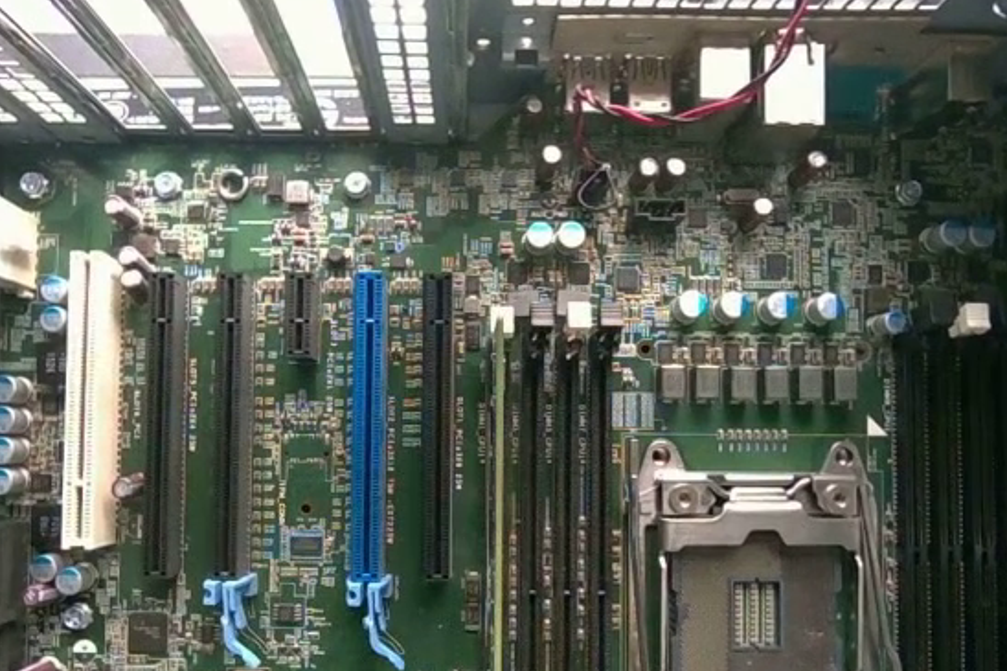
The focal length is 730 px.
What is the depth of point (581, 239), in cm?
21.6
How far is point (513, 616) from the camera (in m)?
0.218
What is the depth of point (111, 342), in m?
0.218
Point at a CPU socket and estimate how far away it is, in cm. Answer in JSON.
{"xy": [758, 603], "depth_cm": 21.8}
